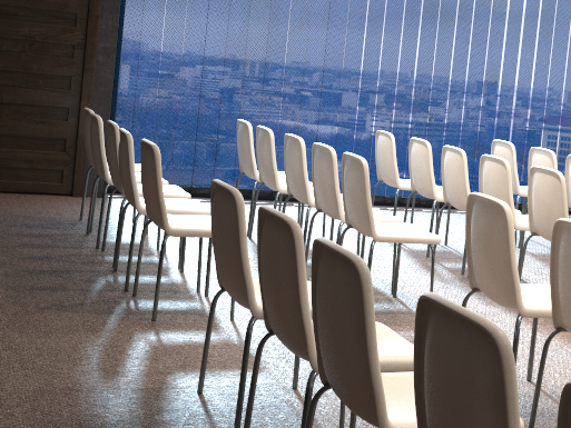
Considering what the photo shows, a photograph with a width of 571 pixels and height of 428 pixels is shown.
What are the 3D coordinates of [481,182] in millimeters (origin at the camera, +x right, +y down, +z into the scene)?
(1365, -217, 6735)

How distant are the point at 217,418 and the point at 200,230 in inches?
59.1

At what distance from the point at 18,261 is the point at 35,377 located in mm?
2179

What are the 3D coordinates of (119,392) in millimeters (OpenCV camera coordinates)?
(-651, 701, 4013)

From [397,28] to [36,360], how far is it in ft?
21.4

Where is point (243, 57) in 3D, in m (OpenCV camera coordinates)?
(-0.41, -1.53, 9.47)

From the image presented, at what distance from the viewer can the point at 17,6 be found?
8.54 metres

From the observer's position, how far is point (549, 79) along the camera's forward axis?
1055 cm

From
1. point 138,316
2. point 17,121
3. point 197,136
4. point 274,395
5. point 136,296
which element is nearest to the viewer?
point 274,395

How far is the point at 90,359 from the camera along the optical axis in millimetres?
4397

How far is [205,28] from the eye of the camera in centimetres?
930

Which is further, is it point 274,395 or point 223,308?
point 223,308

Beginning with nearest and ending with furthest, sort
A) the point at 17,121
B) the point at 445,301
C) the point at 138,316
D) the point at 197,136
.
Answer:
the point at 445,301
the point at 138,316
the point at 17,121
the point at 197,136

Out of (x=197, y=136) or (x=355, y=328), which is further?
(x=197, y=136)

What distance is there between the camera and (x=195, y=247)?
712 centimetres

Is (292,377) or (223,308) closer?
(292,377)

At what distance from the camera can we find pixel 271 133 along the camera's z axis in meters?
7.12

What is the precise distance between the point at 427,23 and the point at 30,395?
23.2 feet

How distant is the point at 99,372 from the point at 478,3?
7.14 meters

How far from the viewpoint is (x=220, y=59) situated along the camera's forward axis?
9.39m

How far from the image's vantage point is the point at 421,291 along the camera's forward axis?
632 cm

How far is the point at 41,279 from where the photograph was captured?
18.9ft

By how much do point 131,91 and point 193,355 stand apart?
505 centimetres
